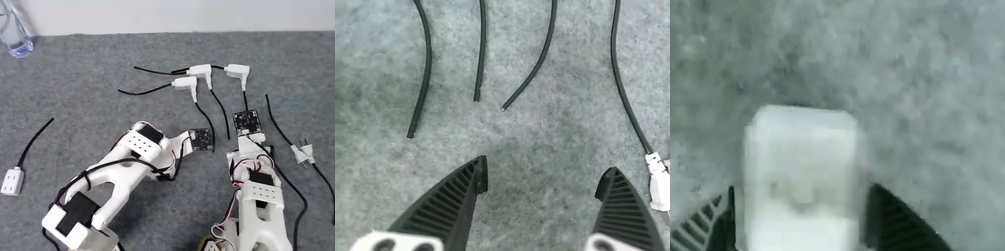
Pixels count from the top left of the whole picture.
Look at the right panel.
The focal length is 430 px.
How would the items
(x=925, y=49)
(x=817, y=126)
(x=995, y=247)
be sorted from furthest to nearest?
(x=995, y=247), (x=925, y=49), (x=817, y=126)

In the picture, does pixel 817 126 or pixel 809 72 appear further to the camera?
pixel 809 72

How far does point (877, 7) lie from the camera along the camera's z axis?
12.9 cm

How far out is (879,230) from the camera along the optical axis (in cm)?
10.8

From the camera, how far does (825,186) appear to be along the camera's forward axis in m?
0.112

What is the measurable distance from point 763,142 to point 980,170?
0.074 metres

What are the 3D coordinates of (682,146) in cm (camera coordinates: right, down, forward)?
(-5.2, 0.7, 14.0)

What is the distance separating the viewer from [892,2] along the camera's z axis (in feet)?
0.421

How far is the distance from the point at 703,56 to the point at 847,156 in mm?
56

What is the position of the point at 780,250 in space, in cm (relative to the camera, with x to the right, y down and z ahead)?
(-1.5, 3.4, 11.6)

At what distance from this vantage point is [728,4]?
12.6cm

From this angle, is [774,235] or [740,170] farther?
[740,170]

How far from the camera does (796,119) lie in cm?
11.2

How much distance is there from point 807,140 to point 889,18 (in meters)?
0.046

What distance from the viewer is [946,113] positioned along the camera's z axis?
139 millimetres

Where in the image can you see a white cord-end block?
[801, 156]

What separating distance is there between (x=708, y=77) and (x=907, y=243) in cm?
7.7

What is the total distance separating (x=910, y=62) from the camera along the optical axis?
134mm
